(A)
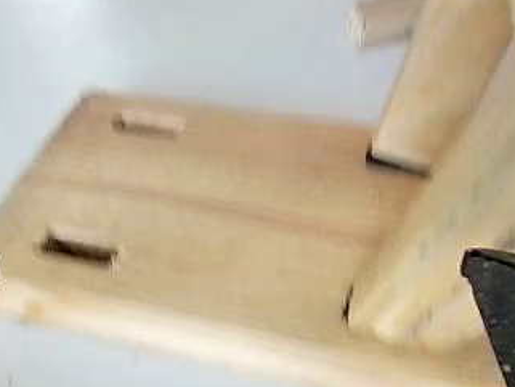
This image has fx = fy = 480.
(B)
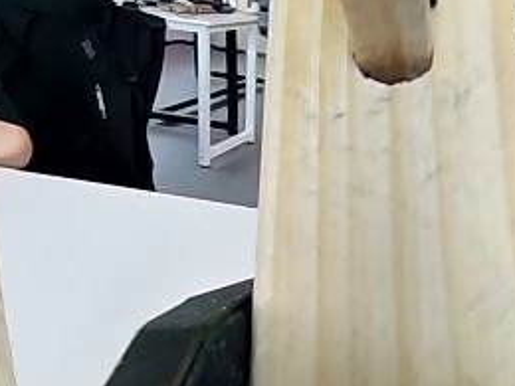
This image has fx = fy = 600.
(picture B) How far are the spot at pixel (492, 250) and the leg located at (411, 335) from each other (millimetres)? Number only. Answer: 15
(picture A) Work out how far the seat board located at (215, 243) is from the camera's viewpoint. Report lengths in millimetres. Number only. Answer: 226
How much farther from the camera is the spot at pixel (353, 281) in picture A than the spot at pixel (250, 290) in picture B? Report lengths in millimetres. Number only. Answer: 124
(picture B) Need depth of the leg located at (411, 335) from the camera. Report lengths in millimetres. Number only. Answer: 71
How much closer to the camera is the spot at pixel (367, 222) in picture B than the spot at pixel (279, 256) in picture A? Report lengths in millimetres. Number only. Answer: 144
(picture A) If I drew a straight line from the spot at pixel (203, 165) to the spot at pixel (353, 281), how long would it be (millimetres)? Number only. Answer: 101
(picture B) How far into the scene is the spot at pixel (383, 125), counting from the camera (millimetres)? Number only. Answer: 83
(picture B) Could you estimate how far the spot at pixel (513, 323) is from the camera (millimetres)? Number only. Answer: 68
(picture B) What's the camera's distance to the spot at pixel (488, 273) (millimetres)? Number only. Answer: 71
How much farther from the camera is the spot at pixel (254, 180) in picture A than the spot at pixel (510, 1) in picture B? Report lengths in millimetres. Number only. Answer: 167
